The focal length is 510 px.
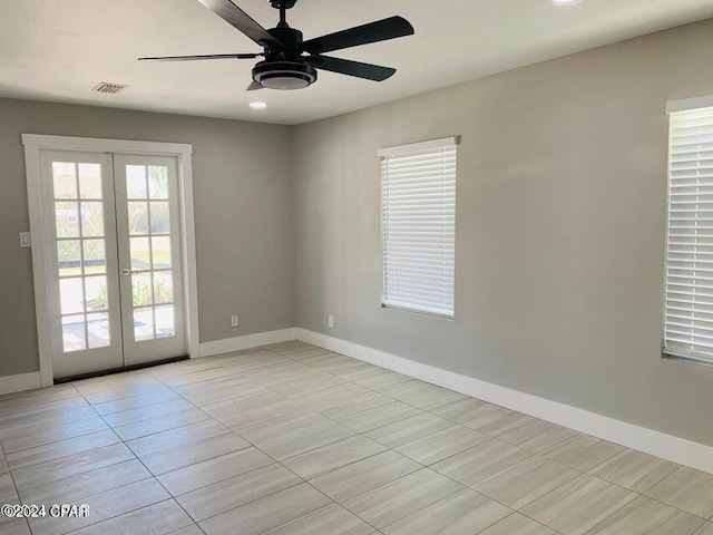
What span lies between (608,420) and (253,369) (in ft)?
10.6

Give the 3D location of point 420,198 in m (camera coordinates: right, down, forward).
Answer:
(0.58, -0.62, 4.62)

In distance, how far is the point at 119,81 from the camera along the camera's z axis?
12.8 feet

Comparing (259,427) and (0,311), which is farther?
(0,311)

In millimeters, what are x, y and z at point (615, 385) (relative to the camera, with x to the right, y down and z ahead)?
(1700, 771, 3342)

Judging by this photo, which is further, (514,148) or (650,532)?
(514,148)

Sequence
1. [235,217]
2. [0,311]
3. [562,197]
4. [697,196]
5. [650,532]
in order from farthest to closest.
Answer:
[235,217] → [0,311] → [562,197] → [697,196] → [650,532]

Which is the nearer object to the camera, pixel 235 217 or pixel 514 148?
pixel 514 148

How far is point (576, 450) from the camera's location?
329 cm

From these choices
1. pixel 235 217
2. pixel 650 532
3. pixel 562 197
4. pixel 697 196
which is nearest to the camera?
pixel 650 532

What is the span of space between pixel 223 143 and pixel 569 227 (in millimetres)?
3789

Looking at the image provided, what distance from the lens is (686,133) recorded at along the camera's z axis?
9.80 ft

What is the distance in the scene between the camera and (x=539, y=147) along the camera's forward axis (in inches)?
144

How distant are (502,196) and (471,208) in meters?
0.31

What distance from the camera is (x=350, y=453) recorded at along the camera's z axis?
3.31m

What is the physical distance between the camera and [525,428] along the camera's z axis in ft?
11.9

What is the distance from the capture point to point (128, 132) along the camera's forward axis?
5020mm

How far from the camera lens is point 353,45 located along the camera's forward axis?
2.25m

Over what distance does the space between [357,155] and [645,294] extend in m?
3.06

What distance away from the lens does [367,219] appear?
205 inches

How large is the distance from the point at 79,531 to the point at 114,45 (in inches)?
106

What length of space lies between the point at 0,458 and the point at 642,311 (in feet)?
13.8

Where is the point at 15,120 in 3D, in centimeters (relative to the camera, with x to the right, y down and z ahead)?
(-299, -128, 446)
